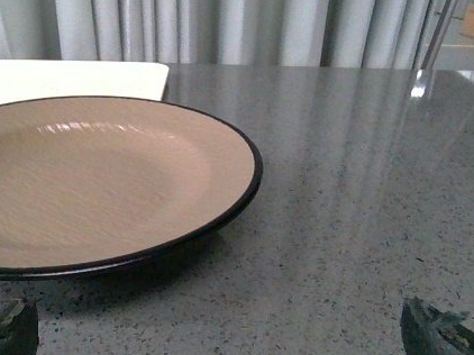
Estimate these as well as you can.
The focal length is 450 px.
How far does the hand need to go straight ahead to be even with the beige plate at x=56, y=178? 195mm
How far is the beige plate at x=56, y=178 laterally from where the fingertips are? left by 87mm
